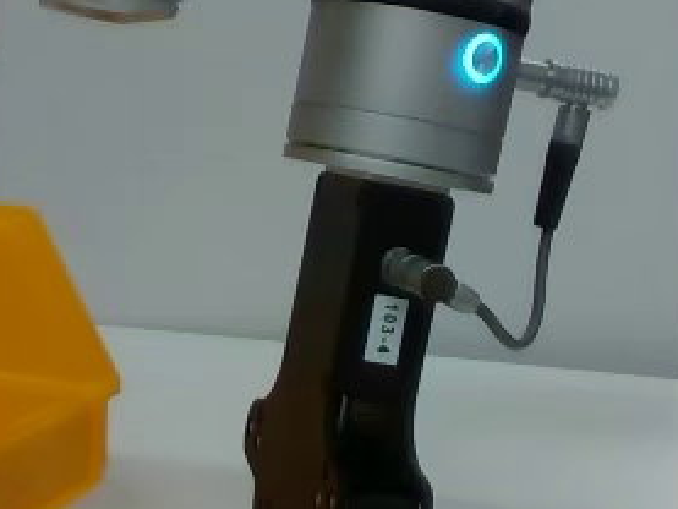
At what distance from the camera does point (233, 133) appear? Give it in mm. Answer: Point (233, 133) sits about 838 mm away.
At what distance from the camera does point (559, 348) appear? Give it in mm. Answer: Point (559, 348) sits about 814 mm away.
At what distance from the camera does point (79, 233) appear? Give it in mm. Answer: Point (79, 233) sits about 869 mm away.
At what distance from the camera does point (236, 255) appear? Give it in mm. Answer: Point (236, 255) sits about 848 mm away.
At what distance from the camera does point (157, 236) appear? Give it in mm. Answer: Point (157, 236) sits about 858 mm away.
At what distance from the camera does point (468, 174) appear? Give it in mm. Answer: Point (468, 174) sits about 378 mm away.
